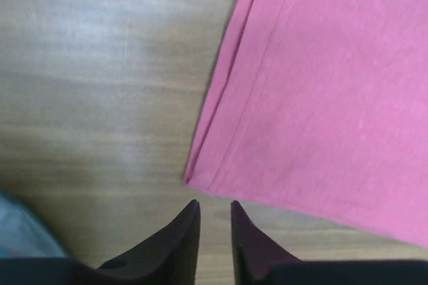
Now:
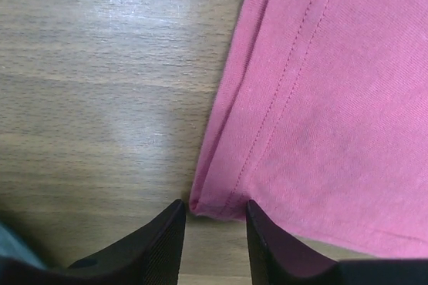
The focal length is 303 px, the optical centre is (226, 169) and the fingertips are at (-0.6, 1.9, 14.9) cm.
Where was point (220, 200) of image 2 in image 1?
[208, 178]
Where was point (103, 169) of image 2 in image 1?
[113, 155]
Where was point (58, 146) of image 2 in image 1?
[75, 136]
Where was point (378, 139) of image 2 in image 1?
[324, 126]
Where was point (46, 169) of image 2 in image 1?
[62, 157]
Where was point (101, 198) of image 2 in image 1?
[109, 180]
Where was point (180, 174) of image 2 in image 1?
[176, 157]
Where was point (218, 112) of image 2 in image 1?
[209, 105]
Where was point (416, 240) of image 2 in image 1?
[356, 205]
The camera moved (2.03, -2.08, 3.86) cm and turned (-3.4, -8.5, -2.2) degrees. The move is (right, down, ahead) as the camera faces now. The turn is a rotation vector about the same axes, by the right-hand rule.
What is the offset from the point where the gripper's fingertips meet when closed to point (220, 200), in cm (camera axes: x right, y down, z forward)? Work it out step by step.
In image 1: (208, 178)
Lens distortion: small
Without the rotation = (208, 178) rotated by (3.4, 8.5, 2.2) degrees = (253, 160)
Shift in y = 160 - 200 = -40 px
Pixels from centre = 160 - 169 = -9 px
Depth = (focal length · move down - pixels from centre · move ahead) / shift = (303 · (-2.08) - (-9) · 3.86) / (-40) = (-630.24 - (-34.74)) / (-40) = -595.5 / (-40) = 14.9 cm
Right of the camera = (x - centre x) · depth / focal length = (220 - 226) · 14.9 / 303 = -0.3 cm
Down from the camera = (y - centre y) · depth / focal length = (200 - 169) · 14.9 / 303 = 1.5 cm
Offset = (right, down, depth) - fingertips = (-0.3, 1.5, 14.9) - (-0.6, 1.9, 14.9) = (0.3, -0.4, 0.0) cm
Is that point where the fingertips would close? yes
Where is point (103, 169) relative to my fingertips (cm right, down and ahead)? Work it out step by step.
In image 1: (113, 155)
Lens distortion: small
Without the rotation = (113, 155) rotated by (3.4, 8.5, 2.2) degrees = (162, 135)
Shift in x = 162 - 103 = 59 px
Pixels from centre = 162 - 226 = -64 px
Depth = (focal length · move right - pixels from centre · move ahead) / shift = (303 · 2.03 - (-64) · 3.86) / 59 = (615.09 - (-247.04)) / 59 = 862.13 / 59 = 14.6 cm
Right of the camera = (x - centre x) · depth / focal length = (103 - 226) · 14.6 / 303 = -5.9 cm
Down from the camera = (y - centre y) · depth / focal length = (169 - 169) · 14.6 / 303 = 0.0 cm
Offset = (right, down, depth) - fingertips = (-5.9, 0.0, 14.6) - (-0.6, 1.9, 14.9) = (-5.3, -1.9, -0.3) cm
Is that point where the fingertips would close? no
